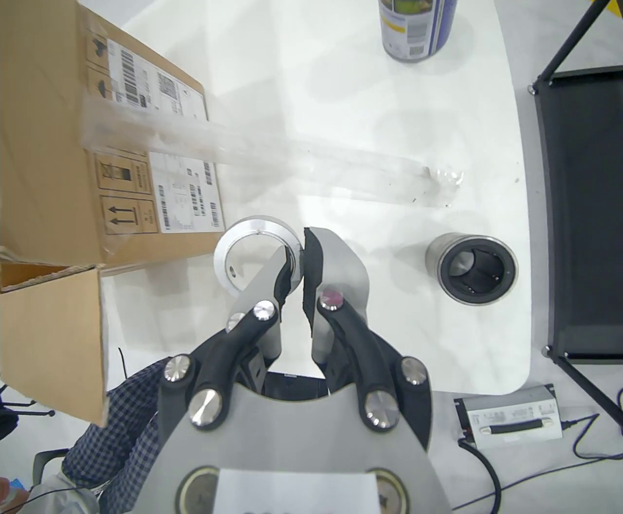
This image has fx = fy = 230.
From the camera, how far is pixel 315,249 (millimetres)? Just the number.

114

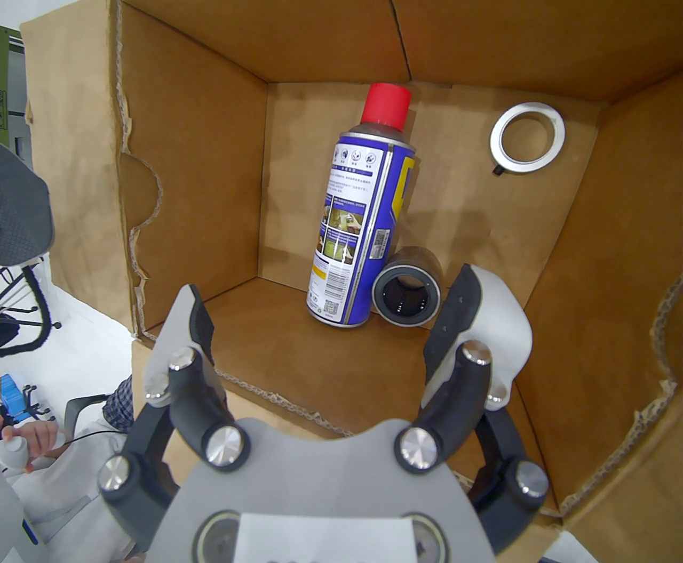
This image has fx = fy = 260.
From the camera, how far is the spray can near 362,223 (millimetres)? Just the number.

194

